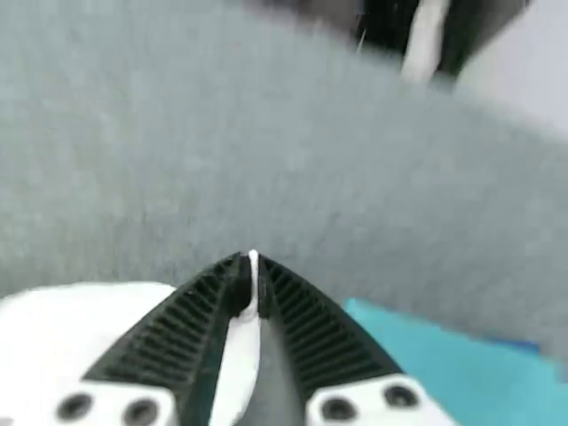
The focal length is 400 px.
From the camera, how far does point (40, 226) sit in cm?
27.6

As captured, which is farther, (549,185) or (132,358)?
(549,185)

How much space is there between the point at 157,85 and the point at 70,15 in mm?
89

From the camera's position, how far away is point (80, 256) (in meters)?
0.276

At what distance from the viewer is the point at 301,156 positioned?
32.3 centimetres

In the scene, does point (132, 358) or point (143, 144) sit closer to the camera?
point (132, 358)

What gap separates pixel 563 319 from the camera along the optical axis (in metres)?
0.329

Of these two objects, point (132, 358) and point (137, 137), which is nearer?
point (132, 358)

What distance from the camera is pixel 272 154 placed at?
0.319 meters

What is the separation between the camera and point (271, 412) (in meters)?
0.273

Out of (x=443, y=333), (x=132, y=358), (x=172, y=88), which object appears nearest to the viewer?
(x=132, y=358)

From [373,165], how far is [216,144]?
0.128 meters

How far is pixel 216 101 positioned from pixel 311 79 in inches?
3.30

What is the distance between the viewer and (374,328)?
0.267 m

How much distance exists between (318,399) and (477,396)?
238mm

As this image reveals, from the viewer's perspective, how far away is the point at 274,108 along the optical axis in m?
0.328

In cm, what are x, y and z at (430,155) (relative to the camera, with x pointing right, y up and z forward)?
(12.9, 4.4, 34.4)

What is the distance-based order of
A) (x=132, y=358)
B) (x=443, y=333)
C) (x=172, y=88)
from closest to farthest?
(x=132, y=358) → (x=443, y=333) → (x=172, y=88)

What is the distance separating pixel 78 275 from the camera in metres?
0.273

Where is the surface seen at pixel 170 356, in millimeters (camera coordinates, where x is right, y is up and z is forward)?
(-24, -33, 89)

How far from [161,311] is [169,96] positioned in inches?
9.72

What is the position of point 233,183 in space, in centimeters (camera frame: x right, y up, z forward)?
(-3.5, 1.9, 30.8)

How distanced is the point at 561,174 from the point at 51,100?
0.428 meters
